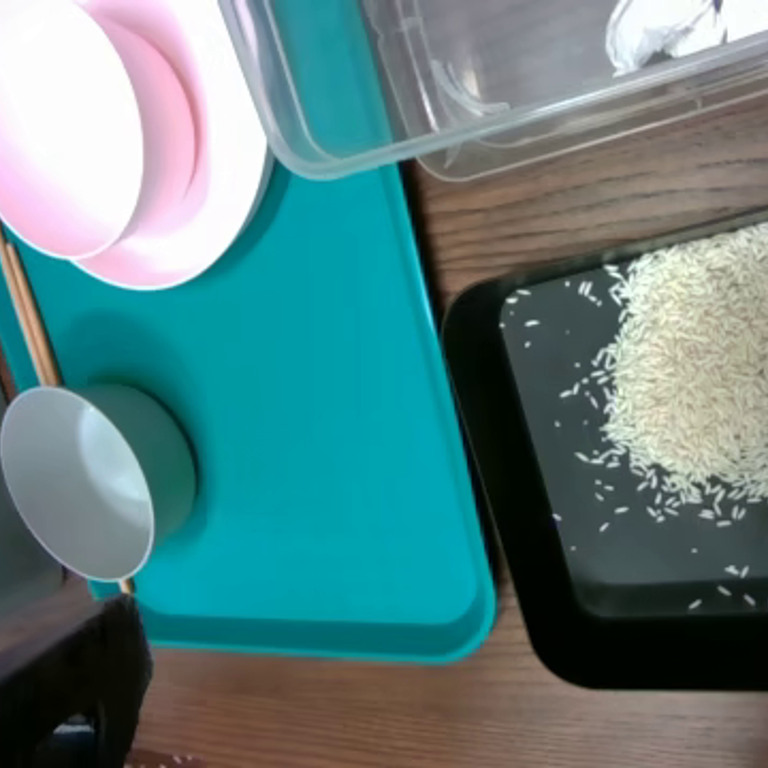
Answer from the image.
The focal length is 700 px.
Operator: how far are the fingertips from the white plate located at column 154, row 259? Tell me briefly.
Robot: Distance from the fingertips to the white plate: 33.3 centimetres.
